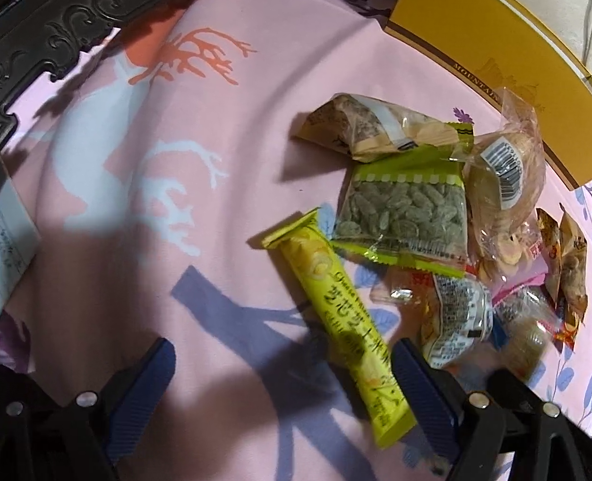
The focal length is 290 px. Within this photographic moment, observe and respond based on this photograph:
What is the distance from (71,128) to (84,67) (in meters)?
0.087

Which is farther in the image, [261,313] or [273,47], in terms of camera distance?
[273,47]

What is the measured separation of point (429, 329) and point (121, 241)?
0.177 m

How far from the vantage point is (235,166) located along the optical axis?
0.567 ft

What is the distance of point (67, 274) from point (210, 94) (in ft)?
0.487

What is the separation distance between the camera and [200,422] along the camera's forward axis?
12.3 centimetres

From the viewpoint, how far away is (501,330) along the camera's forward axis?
161mm

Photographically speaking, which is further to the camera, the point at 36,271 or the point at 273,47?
the point at 273,47

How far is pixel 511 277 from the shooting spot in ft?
0.525

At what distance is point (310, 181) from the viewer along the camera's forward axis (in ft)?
0.588

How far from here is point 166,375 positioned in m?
0.096

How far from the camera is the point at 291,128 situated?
18.9 cm

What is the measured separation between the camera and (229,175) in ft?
0.559

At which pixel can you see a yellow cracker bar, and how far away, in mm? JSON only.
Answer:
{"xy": [341, 309], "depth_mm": 137}

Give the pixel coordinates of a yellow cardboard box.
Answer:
(495, 54)

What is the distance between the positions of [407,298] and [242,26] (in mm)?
271

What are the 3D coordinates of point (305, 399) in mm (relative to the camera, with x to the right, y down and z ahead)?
(6, 85, 139)

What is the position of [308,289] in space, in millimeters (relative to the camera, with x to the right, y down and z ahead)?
(6, 24, 143)

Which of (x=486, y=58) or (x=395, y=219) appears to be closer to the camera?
(x=395, y=219)
